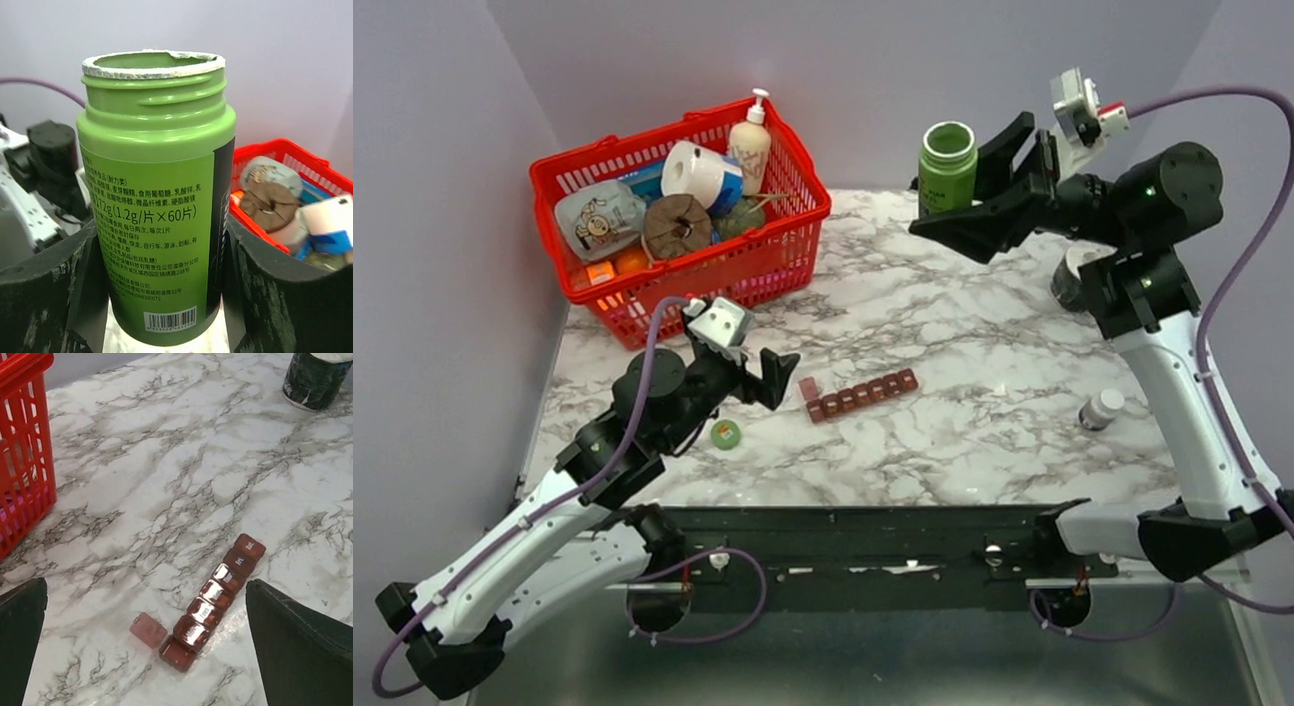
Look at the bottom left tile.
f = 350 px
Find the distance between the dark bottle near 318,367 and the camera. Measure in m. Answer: Estimated at 0.597 meters.
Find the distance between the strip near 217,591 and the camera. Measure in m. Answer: Estimated at 0.432 meters.
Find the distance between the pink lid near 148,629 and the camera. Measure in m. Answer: Estimated at 0.400 meters.
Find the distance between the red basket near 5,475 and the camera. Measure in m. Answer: Estimated at 0.379 meters.
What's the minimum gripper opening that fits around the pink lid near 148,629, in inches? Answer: Just about 1.6 inches.
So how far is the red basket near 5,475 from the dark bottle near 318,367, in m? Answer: Best guess: 0.538 meters.
